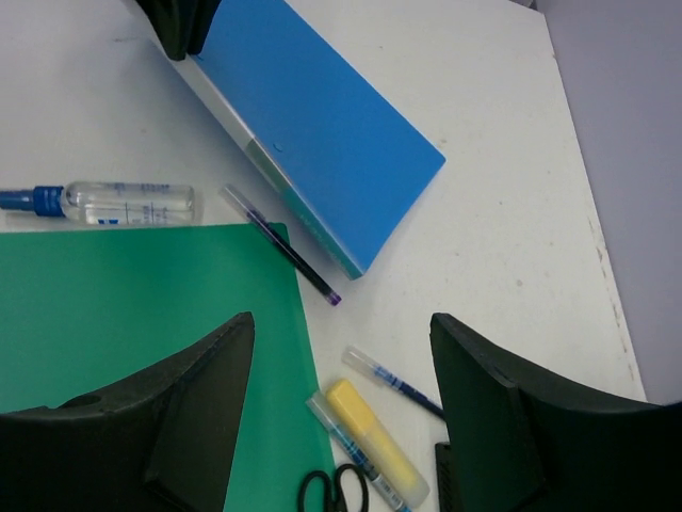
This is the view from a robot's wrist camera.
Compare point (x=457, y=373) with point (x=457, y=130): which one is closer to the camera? point (x=457, y=373)
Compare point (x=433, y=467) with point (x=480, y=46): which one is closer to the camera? point (x=433, y=467)
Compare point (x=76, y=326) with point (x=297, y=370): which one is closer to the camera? point (x=76, y=326)
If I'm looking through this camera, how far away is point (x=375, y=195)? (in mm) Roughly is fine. 364 mm
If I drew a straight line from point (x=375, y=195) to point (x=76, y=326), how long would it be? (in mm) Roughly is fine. 247 mm
